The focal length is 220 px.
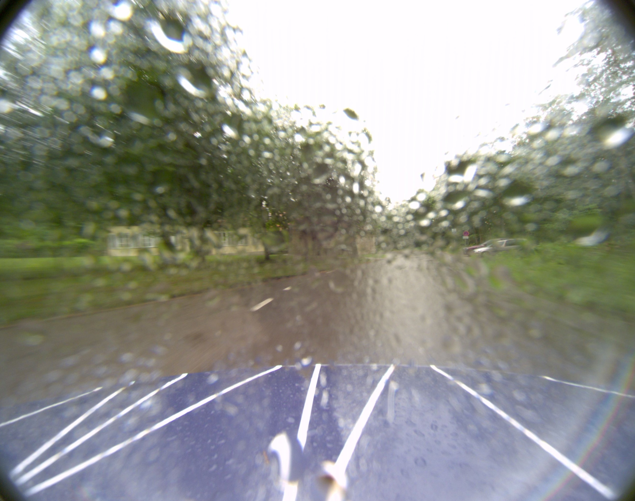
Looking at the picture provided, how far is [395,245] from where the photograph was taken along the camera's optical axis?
7745 centimetres

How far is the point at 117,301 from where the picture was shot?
24.1 ft

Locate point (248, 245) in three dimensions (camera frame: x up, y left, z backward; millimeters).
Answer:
(1053, 9494, -30272)

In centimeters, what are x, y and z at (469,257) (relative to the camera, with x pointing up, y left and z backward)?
(-54, -1604, -2370)

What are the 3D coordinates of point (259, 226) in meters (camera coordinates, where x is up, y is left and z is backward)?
(2.91, 6.47, -24.21)

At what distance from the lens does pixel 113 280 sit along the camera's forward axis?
9135mm

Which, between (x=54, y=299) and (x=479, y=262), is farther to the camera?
(x=479, y=262)

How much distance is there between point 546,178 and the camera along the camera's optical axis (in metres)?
27.6

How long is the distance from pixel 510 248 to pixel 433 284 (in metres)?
15.6

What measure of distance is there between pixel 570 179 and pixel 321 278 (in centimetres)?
3255

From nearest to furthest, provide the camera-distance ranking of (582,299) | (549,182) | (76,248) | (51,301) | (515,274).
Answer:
(582,299)
(51,301)
(515,274)
(76,248)
(549,182)

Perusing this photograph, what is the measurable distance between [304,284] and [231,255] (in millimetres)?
21816

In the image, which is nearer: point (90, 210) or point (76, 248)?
point (90, 210)

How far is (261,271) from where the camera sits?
1302 centimetres

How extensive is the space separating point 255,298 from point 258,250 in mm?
23320

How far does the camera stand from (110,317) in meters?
6.38

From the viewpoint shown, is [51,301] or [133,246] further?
[133,246]

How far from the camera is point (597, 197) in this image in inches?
937

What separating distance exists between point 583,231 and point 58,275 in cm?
4335

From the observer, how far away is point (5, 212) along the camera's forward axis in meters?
11.2

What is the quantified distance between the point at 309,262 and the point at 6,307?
1512cm

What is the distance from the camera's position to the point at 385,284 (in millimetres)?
10313

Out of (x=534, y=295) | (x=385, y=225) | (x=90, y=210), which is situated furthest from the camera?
(x=385, y=225)
